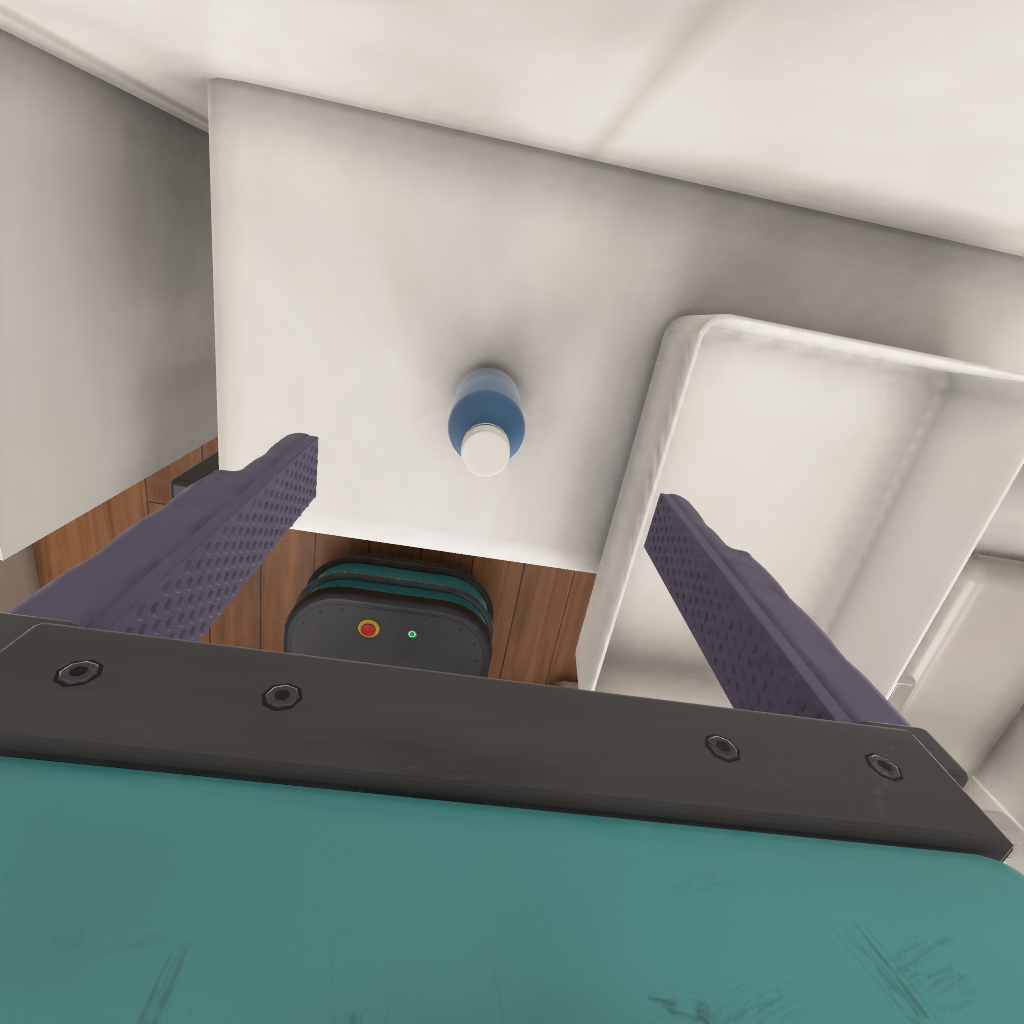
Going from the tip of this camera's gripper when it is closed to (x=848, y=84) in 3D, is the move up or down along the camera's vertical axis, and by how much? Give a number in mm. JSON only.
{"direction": "up", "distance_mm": 127}

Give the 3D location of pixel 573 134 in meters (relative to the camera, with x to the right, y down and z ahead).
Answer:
(0.032, -0.197, 0.283)

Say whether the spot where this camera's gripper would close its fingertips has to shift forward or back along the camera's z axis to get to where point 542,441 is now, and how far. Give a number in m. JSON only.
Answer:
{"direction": "forward", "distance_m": 0.188}

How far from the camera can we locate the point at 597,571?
0.45 m

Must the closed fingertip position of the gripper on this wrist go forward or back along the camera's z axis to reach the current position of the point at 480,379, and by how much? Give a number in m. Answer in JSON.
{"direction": "forward", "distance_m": 0.121}

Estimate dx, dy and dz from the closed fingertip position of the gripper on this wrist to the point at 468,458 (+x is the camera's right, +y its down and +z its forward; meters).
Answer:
(-0.013, -0.019, 0.056)

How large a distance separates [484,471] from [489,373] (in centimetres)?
10.7

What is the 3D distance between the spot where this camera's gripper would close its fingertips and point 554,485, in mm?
207

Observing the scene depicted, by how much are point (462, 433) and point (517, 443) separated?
0.106ft

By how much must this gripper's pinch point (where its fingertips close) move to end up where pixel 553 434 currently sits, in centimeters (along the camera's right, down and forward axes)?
(3.9, -4.9, 18.6)

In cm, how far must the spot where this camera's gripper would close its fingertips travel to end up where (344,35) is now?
18.7

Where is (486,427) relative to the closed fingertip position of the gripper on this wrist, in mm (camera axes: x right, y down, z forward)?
(-4, -34, 55)

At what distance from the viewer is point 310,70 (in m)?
0.26

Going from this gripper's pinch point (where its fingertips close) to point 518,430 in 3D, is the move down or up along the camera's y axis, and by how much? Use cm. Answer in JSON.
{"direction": "up", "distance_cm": 3.8}

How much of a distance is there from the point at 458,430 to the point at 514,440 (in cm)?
3.1

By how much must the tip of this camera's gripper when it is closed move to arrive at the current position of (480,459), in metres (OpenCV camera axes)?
(-0.007, -0.019, 0.056)

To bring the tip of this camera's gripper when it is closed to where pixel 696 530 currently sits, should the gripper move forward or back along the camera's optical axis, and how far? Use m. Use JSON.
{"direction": "back", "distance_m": 0.029}

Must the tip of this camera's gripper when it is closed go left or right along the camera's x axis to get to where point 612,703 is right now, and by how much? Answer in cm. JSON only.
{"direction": "right", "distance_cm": 2.3}

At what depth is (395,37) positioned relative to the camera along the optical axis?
203 mm

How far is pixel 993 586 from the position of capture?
567mm
